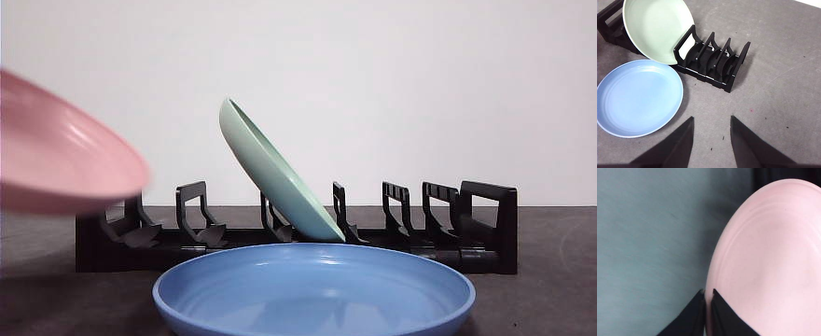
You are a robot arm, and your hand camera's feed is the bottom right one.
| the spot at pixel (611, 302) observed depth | 29.7cm |
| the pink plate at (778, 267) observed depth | 17.3cm |
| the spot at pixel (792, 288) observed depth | 18.0cm |
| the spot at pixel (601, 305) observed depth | 29.6cm |
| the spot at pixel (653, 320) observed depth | 29.0cm |
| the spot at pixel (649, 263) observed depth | 30.6cm |
